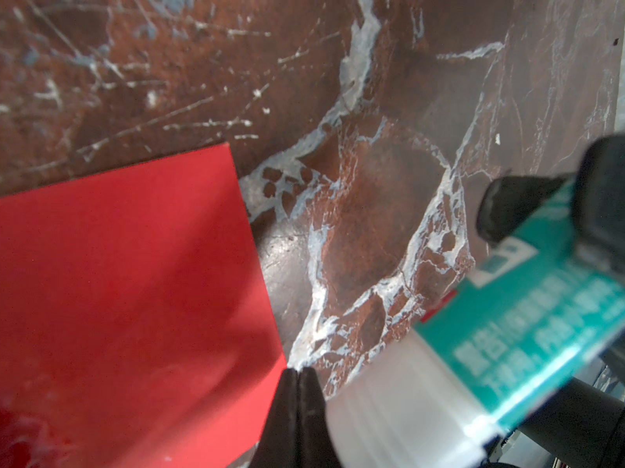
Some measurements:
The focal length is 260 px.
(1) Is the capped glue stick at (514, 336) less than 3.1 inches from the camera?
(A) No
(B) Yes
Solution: B
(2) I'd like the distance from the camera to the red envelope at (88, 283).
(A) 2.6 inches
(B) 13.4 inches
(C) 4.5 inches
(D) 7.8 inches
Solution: A
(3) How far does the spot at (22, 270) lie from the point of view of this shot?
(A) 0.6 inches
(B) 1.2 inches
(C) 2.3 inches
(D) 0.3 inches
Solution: C
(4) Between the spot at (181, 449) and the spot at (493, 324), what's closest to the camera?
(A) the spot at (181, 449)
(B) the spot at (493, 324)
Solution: B
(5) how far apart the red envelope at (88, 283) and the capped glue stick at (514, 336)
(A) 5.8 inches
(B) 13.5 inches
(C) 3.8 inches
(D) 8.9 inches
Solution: C
